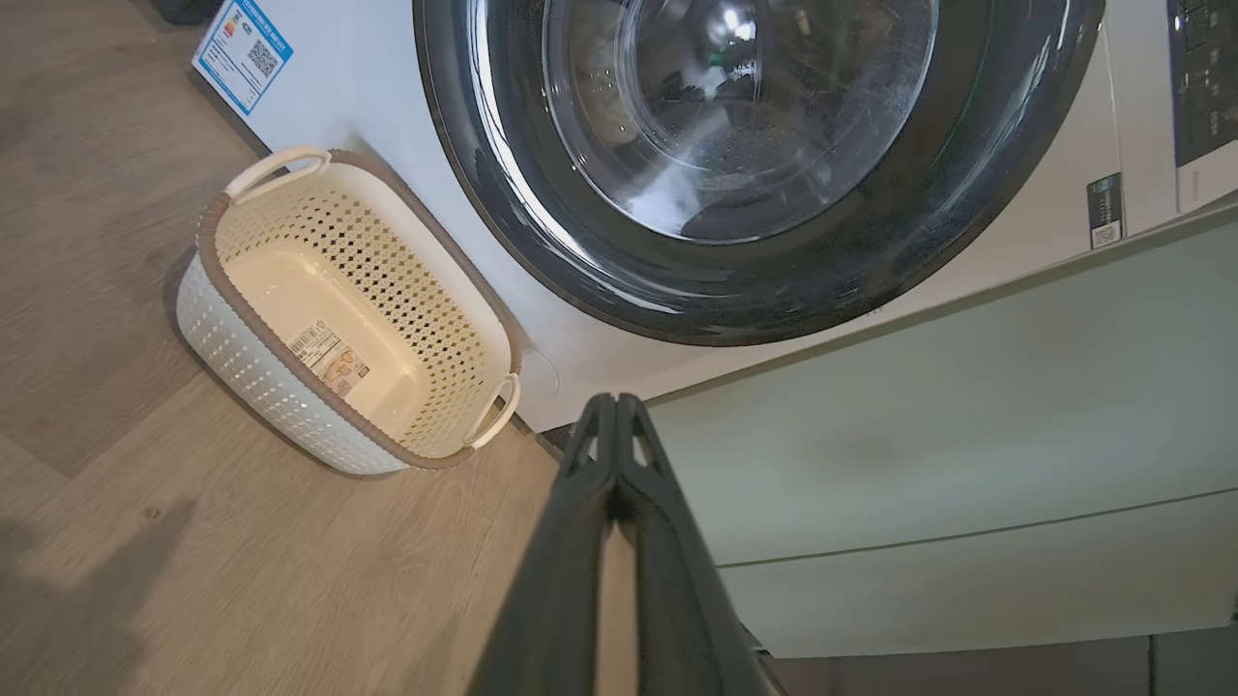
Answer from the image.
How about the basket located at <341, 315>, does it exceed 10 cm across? Yes
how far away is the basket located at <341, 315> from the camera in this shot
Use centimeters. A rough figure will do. Close to 55 cm.
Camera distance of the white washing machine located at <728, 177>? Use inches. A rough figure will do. The camera is 17 in from the white washing machine located at <728, 177>.
